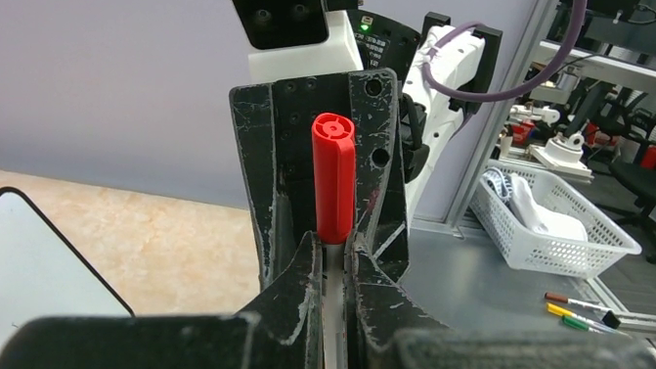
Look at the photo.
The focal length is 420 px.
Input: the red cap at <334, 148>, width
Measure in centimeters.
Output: 1.2 cm
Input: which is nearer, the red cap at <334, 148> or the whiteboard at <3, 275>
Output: the red cap
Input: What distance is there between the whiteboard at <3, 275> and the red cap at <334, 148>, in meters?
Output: 0.370 m
